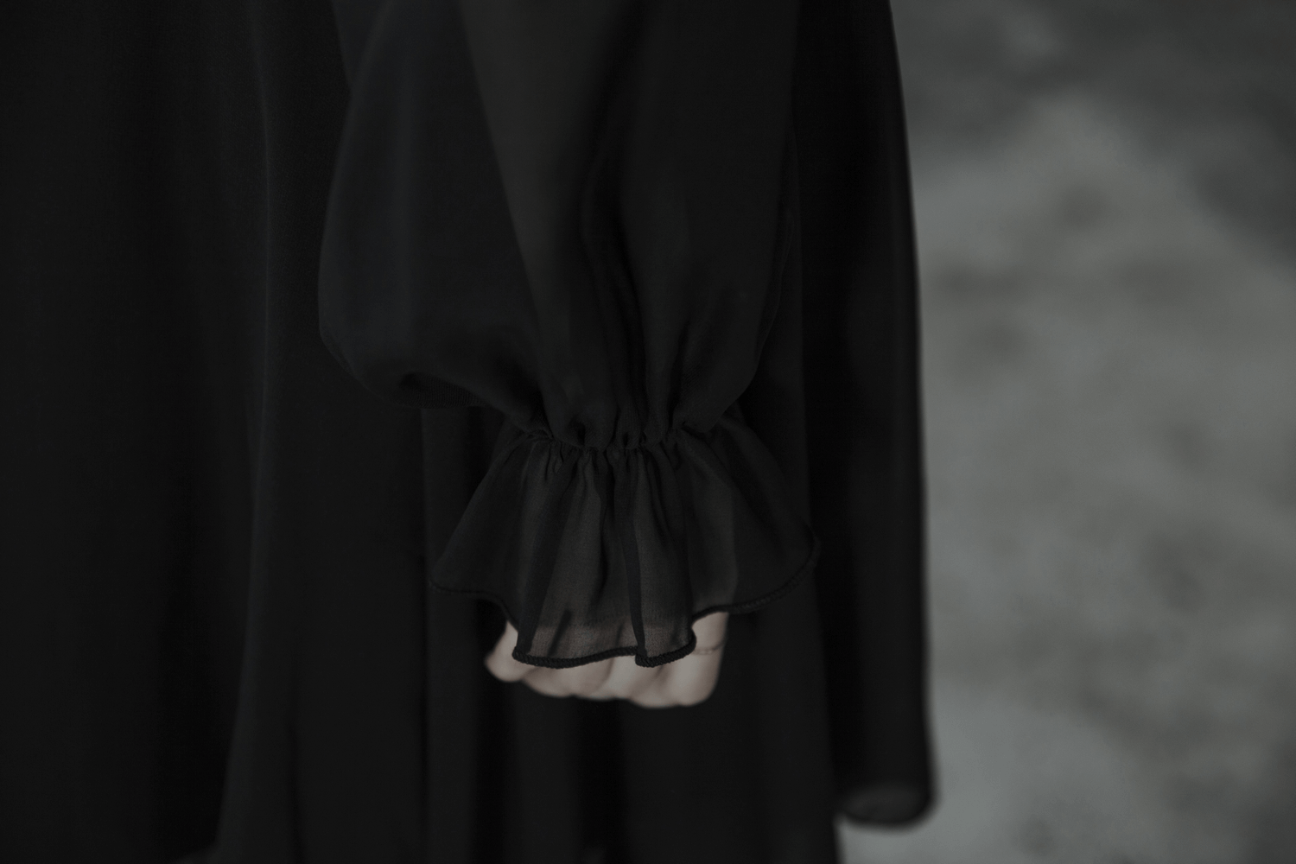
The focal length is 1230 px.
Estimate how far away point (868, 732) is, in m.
0.620
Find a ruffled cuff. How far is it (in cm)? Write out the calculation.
Location: (626, 542)
Endpoints: (435, 568), (803, 521)
Span in the image = sqrt((803 - 435)^2 + (568 - 521)^2) = 371 px
Actual span: about 13.3 cm
Distance from the camera = focal length * actual span / span in the image = 1230 * 13.3 / 371 = 44.1 cm
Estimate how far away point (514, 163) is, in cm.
38.6
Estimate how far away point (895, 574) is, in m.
0.574
